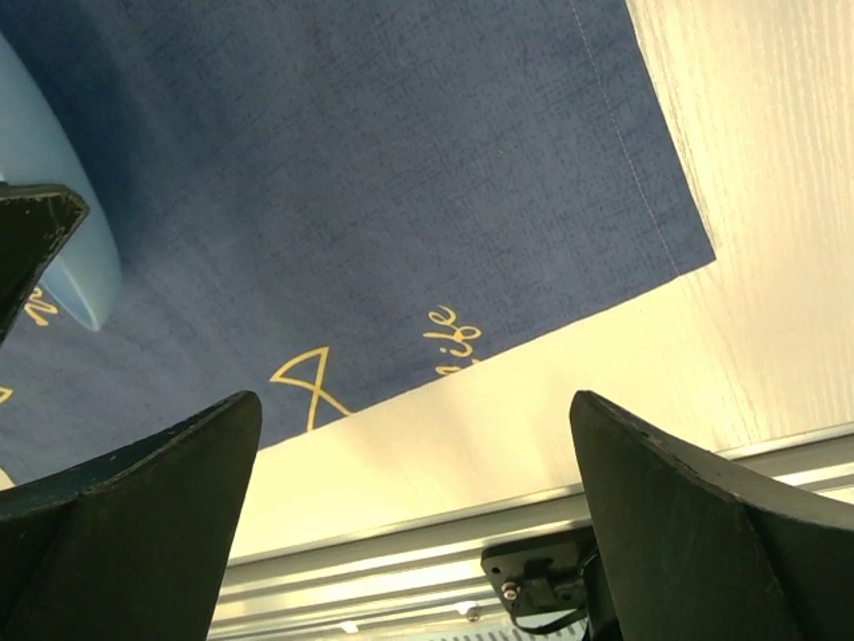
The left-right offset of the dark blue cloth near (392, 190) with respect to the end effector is 1.4 cm to the left.
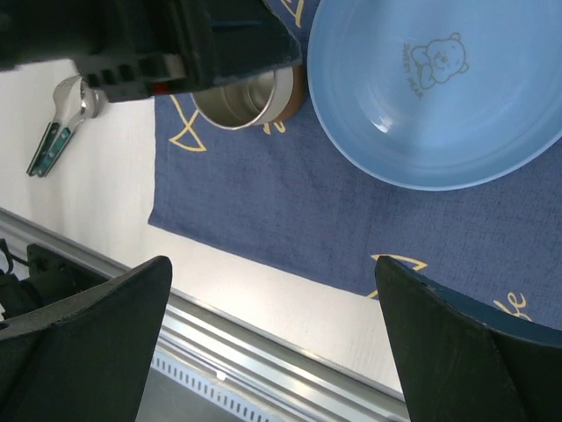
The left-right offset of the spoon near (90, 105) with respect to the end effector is 23.2 cm to the left.
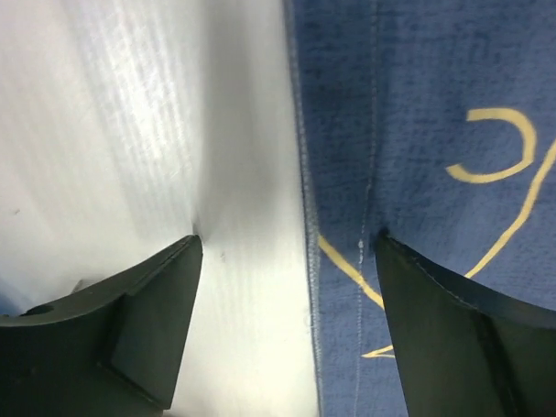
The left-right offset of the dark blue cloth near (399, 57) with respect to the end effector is 3.3 cm to the right.
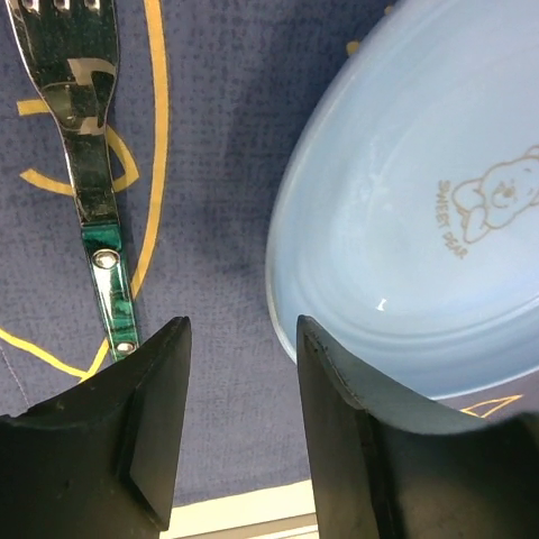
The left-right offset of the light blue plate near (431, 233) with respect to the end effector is 7.5 cm to the right.
